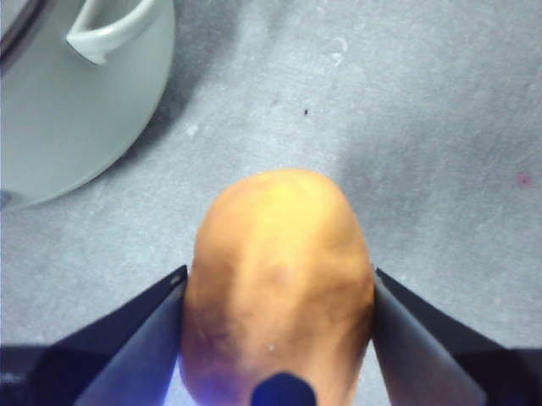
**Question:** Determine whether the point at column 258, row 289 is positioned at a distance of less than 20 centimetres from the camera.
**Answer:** yes

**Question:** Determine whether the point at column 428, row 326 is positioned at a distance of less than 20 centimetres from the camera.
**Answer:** yes

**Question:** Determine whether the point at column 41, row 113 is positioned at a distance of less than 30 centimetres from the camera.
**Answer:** yes

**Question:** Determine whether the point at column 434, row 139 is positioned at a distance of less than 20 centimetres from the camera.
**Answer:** no

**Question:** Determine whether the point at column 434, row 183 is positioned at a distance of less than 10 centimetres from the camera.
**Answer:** no

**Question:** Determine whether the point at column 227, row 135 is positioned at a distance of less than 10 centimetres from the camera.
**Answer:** no

